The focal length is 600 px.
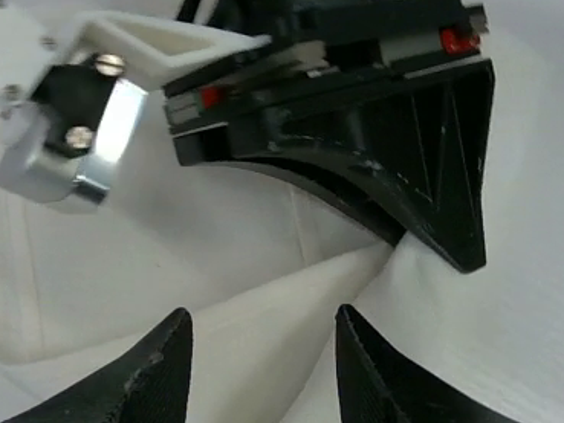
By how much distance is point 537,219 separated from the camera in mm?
265

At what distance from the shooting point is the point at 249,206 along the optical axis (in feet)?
0.916

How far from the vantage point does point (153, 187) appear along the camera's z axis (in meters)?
0.288

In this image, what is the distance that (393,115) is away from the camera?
20.2cm

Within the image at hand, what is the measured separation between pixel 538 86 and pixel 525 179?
0.171 ft

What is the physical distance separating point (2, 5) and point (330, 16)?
84mm

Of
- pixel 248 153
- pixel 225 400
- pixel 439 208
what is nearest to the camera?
pixel 248 153

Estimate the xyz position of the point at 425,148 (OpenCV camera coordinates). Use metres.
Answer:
(0.050, -0.022, 0.214)

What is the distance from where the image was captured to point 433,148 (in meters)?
0.214

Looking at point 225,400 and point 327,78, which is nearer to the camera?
point 327,78

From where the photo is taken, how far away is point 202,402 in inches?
9.52

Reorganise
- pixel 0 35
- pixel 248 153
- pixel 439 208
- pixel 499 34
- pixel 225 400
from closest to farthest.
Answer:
pixel 0 35 → pixel 248 153 → pixel 439 208 → pixel 225 400 → pixel 499 34

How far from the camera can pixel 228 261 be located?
0.880 ft

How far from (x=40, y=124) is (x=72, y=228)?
0.500ft

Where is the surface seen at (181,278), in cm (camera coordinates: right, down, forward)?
(-4.5, 3.0, 26.7)

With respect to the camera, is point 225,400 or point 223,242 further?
point 223,242

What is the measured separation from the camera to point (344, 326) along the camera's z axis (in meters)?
0.132

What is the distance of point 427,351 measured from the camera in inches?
9.40

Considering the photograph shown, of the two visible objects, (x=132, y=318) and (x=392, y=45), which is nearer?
(x=392, y=45)

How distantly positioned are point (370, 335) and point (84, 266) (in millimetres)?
185

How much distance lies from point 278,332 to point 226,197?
2.73 inches

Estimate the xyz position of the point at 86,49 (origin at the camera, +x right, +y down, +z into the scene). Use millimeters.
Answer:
(-48, -40, 149)

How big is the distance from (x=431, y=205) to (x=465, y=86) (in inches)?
1.72
